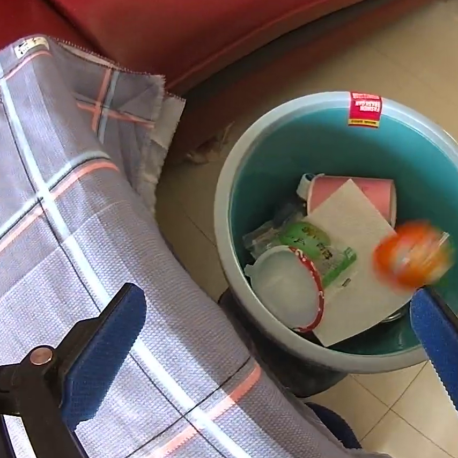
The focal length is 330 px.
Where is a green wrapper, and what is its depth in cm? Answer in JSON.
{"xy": [312, 243], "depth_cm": 29.2}
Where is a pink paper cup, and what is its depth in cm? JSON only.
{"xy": [370, 192], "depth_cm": 32.1}
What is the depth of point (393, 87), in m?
0.90
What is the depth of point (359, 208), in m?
0.32
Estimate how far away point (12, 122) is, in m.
0.19
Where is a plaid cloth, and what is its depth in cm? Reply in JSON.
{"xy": [16, 198], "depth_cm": 16.2}
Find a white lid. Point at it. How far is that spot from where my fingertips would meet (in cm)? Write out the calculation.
Where the fingertips would meet: pixel (276, 285), depth ≈ 13.1 cm
White lid: pixel (288, 287), depth ≈ 25.2 cm
Ahead = object depth - fingertip depth = 25.2 - 13.1 = 12.1 cm
Right of the fingertips ≈ 0.9 cm
Down from the fingertips ≈ 3.4 cm
Total distance = sqrt(ahead^2 + right^2 + down^2) = sqrt(12.1^2 + 0.9^2 + 3.4^2) = 12.6 cm
